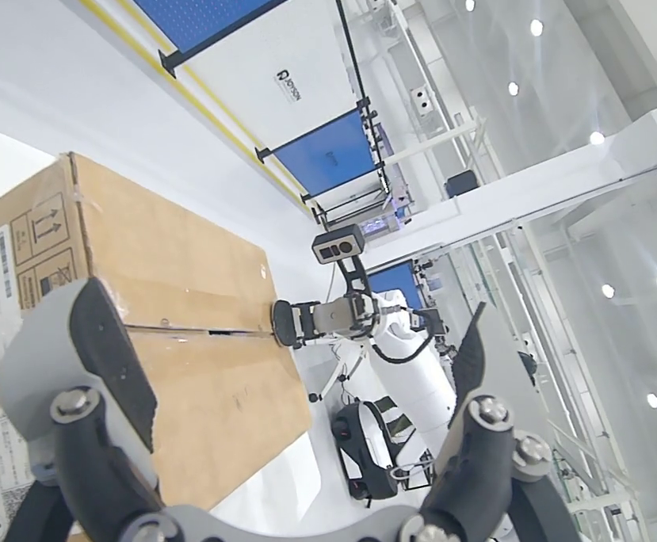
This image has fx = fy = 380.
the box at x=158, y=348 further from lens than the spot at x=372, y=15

Nope.

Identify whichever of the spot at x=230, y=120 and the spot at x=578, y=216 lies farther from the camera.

spot at x=578, y=216

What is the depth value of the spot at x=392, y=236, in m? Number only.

6.98

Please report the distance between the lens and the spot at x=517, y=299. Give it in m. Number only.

7.82

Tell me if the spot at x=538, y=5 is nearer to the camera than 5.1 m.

Nope.

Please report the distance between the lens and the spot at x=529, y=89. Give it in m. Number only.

7.15

